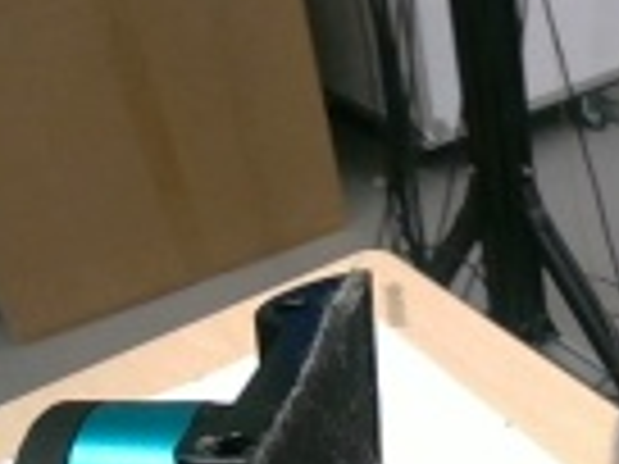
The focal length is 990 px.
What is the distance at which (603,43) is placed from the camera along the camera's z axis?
2535mm

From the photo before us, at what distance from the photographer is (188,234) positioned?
2.184 m

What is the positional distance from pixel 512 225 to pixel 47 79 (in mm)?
914

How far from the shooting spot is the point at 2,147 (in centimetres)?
199.9

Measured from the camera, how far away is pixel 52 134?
2.015m

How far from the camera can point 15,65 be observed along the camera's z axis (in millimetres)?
1950

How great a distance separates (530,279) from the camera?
1.670 metres

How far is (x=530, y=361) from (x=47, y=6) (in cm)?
146.8

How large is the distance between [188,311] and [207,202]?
0.762 ft

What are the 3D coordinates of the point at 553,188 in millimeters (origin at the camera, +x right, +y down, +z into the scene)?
(586, -107, 2334)

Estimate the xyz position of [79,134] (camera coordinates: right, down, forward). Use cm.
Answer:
(-41.9, -18.1, 203.1)

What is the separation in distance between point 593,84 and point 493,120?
1.144m

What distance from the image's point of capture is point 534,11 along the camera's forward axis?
7.364 ft

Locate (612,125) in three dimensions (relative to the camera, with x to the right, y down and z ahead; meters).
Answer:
(0.808, -0.291, 2.577)

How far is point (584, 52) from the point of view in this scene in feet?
8.231

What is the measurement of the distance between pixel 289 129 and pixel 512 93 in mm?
749

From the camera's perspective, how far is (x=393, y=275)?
83.0 cm
